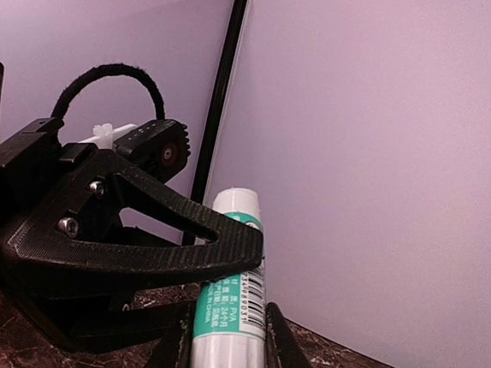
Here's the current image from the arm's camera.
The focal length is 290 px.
If the gripper always grabs whichever remaining object is closest to the camera, would it grab the glue stick seen at x=229, y=320 later than the white domed cap seen at x=237, y=199?
Answer: no
Considering only the white domed cap seen at x=237, y=199 and the glue stick seen at x=229, y=320, is the glue stick seen at x=229, y=320 in the foreground or the background?
Answer: the foreground
